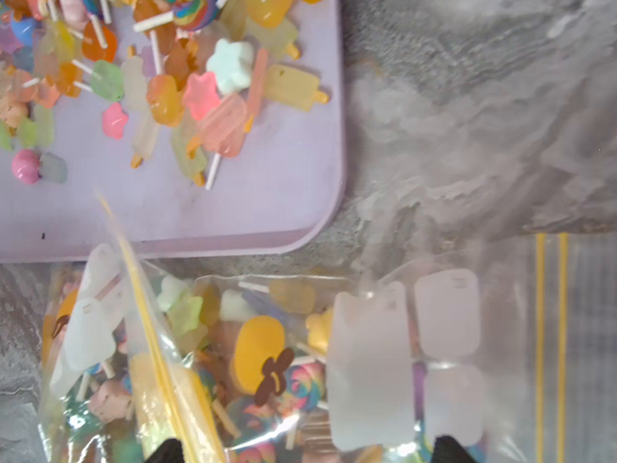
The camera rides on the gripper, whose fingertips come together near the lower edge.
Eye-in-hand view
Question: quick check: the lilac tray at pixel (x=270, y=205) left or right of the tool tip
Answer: Left

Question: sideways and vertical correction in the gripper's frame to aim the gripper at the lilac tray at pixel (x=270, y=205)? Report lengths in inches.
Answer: 0.7 inches left and 1.4 inches up

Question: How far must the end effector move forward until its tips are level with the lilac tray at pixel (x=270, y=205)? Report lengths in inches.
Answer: About 4.0 inches

